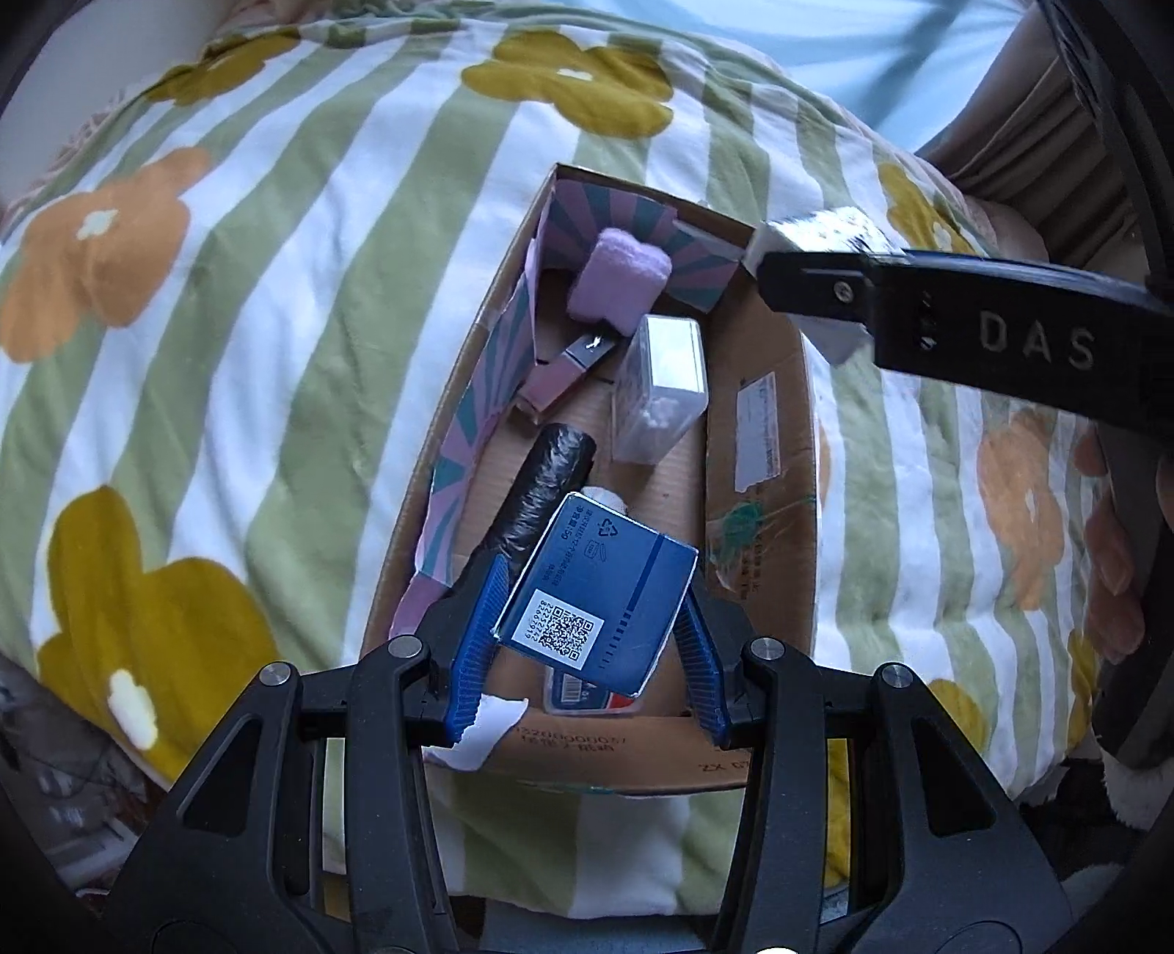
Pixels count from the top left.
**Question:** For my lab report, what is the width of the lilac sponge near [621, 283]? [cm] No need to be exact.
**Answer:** About 5 cm across.

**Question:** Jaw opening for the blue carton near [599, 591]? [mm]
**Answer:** Something like 36 mm.

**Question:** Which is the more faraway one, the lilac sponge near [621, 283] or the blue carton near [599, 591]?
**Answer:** The lilac sponge is the farther one.

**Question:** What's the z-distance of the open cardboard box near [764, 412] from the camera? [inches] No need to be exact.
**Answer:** Depth: 9 in.

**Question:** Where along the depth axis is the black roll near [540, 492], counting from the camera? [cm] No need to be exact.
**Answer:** 24 cm or so.

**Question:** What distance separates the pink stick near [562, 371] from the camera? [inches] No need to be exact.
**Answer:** 11 in, roughly.

